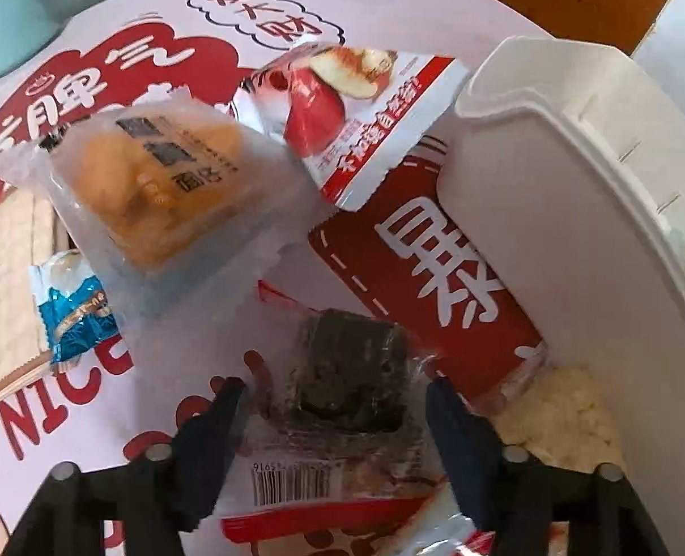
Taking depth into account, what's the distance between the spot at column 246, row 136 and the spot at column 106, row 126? 60 millimetres
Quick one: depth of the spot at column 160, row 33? 228 millimetres
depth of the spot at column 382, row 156 130 millimetres
